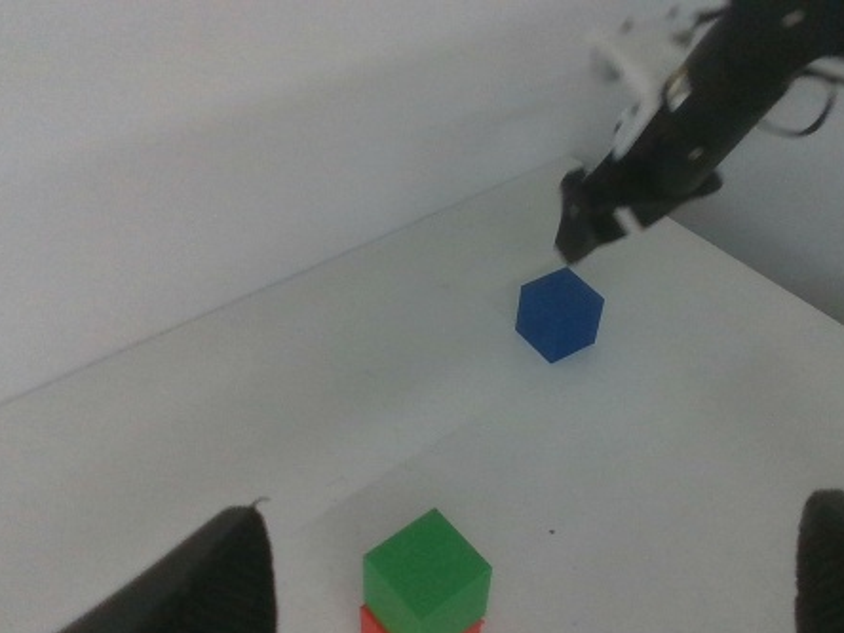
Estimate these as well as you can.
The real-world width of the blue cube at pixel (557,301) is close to 8 centimeters.
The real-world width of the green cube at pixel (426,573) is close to 7 centimeters.
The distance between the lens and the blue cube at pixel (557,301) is 72 centimeters.
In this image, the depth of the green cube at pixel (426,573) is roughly 46 centimeters.
